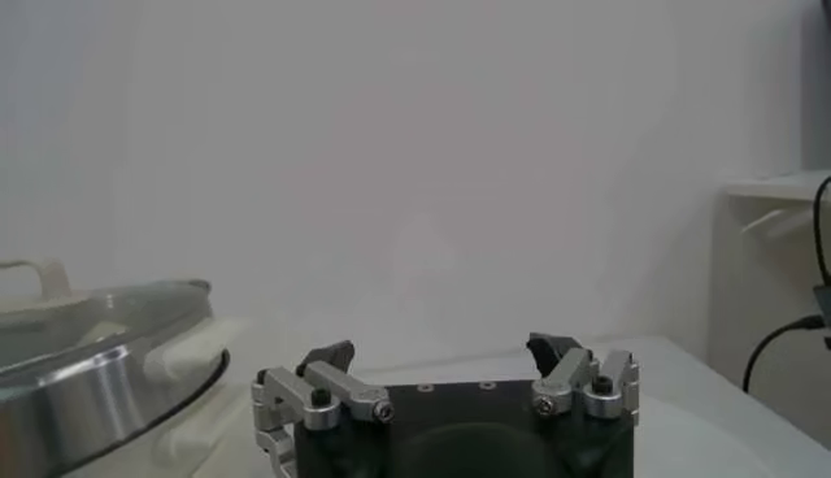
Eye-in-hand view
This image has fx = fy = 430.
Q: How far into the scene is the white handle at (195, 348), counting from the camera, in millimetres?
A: 330 millimetres
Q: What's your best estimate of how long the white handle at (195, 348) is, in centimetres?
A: 9.0 centimetres
